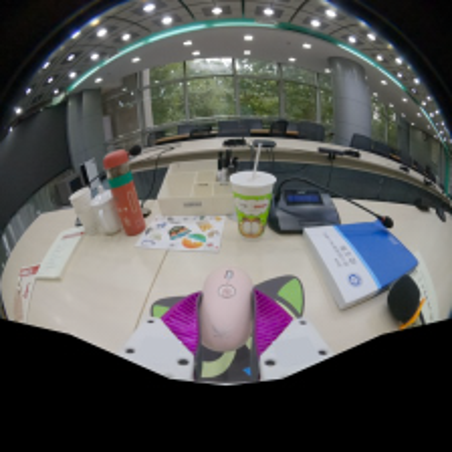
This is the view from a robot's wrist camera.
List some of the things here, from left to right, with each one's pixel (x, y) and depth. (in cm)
- white paper cup: [79, 200], 36.4 cm
- red bottle: [122, 184], 35.0 cm
- black round object: [134, 150], 41.1 cm
- sticker sheet: [166, 233], 42.6 cm
- beige storage box: [188, 188], 50.2 cm
- green paper cup: [253, 194], 31.7 cm
- mouse pad: [287, 293], 26.5 cm
- blue and white book: [360, 261], 26.6 cm

